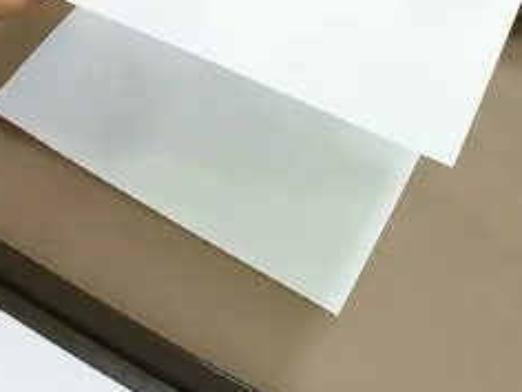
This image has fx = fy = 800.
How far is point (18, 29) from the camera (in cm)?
59.8
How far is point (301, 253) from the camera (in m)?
0.564
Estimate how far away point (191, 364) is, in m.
0.482
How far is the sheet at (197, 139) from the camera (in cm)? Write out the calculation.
True size ≈ 29.4 cm
Edge pixels: (34, 53), (377, 235)
Size in pixels = √((377 - 34)² + (235 - 53)²) = 388 px
Depth = focal length × true size / size in pixels = 800 × 29.4 / 388 = 60.6 cm
